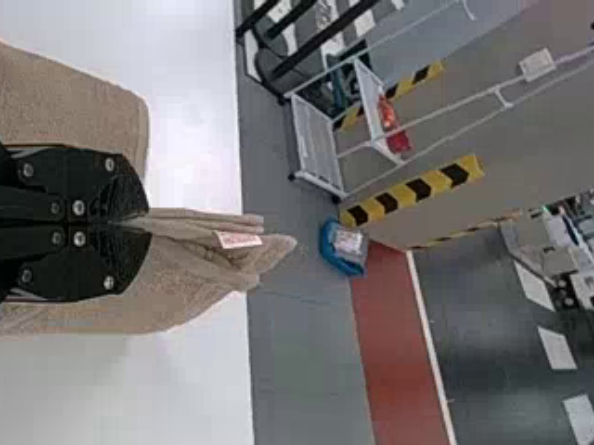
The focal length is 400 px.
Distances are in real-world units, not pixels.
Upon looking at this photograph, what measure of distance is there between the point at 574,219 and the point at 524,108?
353.66 inches

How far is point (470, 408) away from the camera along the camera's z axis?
9.468ft

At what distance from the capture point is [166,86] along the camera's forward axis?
481 millimetres

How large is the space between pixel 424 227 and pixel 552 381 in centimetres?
407.3

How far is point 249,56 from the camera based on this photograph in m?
2.26

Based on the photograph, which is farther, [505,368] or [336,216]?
[505,368]

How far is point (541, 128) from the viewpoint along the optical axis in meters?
1.81

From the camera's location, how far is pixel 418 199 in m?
2.15

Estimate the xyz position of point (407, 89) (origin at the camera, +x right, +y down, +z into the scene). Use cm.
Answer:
(63.1, -76.2, 232.3)

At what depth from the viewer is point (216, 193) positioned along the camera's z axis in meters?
0.48

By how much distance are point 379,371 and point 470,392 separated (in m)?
1.27

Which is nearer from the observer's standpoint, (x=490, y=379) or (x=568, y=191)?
(x=568, y=191)

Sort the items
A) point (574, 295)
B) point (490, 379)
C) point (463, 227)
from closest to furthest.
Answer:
point (463, 227), point (490, 379), point (574, 295)

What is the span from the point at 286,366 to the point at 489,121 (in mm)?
1483

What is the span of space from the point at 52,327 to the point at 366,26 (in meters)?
4.14

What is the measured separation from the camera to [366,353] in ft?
6.98

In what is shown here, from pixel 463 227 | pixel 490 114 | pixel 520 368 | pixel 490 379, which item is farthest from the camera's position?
pixel 520 368

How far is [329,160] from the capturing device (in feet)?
7.86

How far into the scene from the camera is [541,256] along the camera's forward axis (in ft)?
23.69

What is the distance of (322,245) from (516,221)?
17.989 feet

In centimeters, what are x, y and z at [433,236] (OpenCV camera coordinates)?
(89.6, 9.2, 268.2)

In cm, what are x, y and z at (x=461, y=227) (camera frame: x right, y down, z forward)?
(104.4, 2.9, 259.5)

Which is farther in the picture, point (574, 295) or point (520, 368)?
point (574, 295)
